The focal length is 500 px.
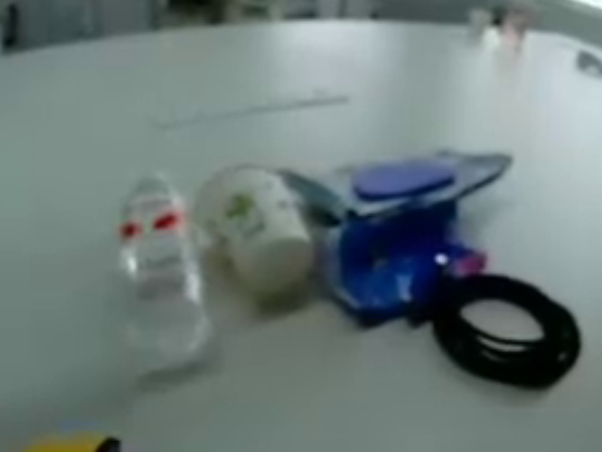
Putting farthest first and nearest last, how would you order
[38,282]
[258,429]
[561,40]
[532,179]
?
[561,40] → [532,179] → [38,282] → [258,429]

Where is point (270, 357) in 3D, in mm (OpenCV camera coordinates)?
(-20, 81, 301)

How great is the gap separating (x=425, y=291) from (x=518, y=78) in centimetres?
83.3

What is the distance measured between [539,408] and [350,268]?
160 mm

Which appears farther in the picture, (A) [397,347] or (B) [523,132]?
(B) [523,132]

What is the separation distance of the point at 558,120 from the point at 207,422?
2.497 feet

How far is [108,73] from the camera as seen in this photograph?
2.587 feet

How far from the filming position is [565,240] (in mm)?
437

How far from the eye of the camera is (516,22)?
1.34 m

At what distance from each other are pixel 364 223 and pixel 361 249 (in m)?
0.02

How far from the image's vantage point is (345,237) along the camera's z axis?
0.34 metres

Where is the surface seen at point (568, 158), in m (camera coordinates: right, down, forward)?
(0.369, -0.097, 0.619)

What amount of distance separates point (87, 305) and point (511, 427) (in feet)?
0.95

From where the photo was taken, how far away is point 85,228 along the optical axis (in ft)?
1.33

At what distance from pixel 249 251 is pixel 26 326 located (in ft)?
0.55

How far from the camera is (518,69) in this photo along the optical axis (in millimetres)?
1065

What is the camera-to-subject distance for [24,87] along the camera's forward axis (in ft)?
2.38

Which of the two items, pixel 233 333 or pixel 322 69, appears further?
pixel 322 69

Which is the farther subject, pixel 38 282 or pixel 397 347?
pixel 38 282

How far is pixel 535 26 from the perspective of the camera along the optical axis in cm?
244.2

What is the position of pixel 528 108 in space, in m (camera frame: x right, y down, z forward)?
(0.393, -0.208, 0.791)

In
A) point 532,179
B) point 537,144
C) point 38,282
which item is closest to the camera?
point 38,282

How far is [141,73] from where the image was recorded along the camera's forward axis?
0.79 m
